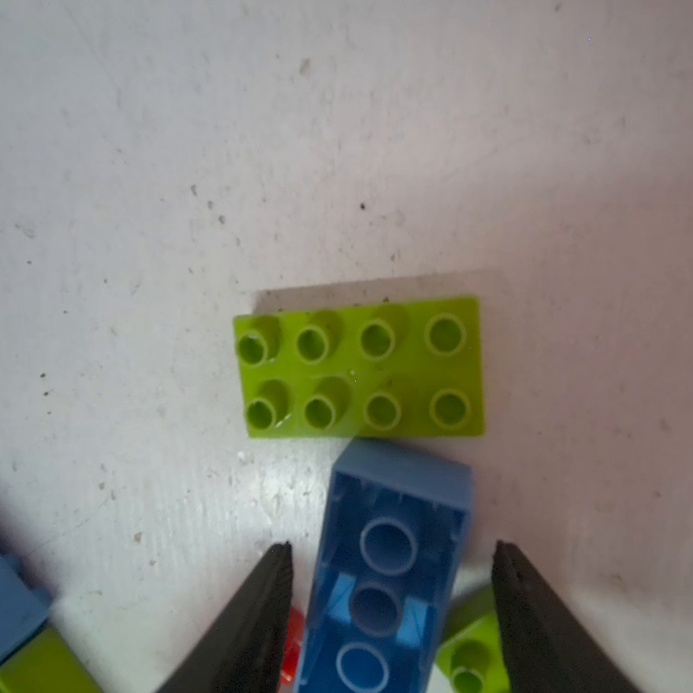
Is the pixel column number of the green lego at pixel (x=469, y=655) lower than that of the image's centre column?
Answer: no
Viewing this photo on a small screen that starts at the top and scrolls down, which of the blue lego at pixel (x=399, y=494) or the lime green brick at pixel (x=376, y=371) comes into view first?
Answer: the lime green brick
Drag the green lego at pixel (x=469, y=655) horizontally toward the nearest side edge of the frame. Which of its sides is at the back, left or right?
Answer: left
